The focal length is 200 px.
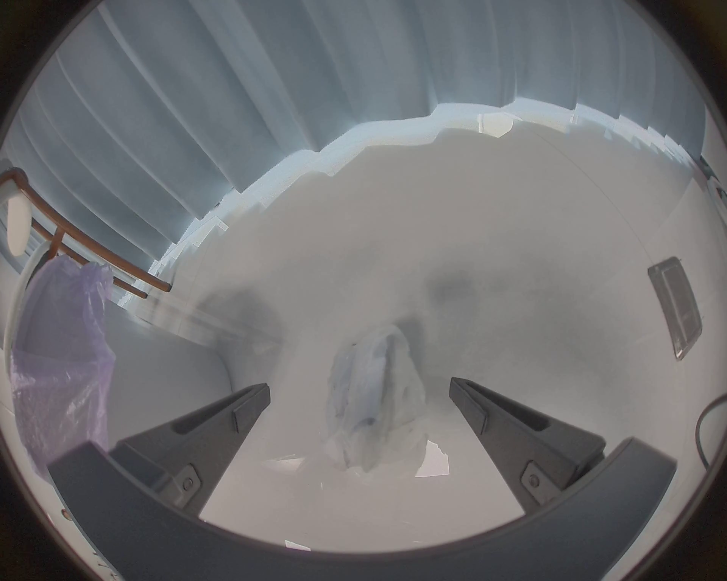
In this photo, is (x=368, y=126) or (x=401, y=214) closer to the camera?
(x=401, y=214)

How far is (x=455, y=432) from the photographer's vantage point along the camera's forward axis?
0.380ft

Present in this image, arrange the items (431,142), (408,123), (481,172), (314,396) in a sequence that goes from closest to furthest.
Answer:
(314,396), (481,172), (431,142), (408,123)

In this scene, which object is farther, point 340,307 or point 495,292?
point 340,307

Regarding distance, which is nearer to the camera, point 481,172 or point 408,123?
point 481,172

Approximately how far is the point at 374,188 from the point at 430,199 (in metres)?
0.087

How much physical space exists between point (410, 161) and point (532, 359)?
0.302m

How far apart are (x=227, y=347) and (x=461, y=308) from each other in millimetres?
300

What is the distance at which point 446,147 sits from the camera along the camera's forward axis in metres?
0.254

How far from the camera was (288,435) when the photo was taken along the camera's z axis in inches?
6.33

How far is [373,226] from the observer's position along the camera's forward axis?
0.747 feet

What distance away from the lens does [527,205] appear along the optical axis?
167 mm

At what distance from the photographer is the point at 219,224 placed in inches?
17.44

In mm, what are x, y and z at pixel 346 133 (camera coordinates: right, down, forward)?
(-36, -356, 371)

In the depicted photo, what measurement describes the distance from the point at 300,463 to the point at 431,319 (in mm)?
185

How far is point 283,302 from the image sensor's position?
0.233 metres

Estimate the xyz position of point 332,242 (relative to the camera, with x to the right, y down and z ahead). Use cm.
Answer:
(-3.8, -6.1, 24.2)

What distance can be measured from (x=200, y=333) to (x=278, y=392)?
0.224 meters

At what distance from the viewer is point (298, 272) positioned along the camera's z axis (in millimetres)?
243

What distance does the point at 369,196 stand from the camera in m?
0.257

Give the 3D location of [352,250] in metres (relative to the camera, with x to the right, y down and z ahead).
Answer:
(-0.012, -0.046, 0.224)

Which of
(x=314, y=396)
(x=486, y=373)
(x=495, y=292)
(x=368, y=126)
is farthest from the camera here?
(x=368, y=126)

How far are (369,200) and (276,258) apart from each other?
0.513 ft
